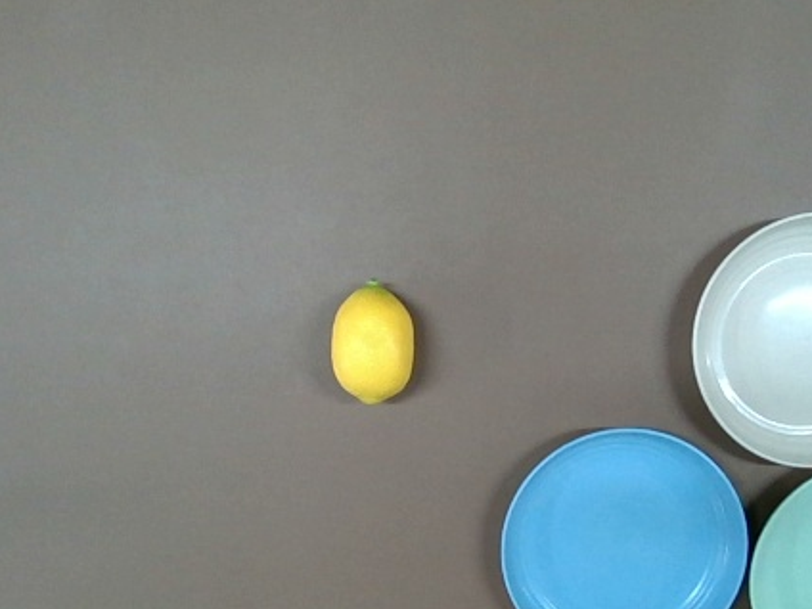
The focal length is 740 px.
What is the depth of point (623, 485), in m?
0.607
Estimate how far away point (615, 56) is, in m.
0.574
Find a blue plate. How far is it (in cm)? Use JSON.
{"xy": [627, 544], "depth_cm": 61.3}
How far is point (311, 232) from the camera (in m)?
0.590
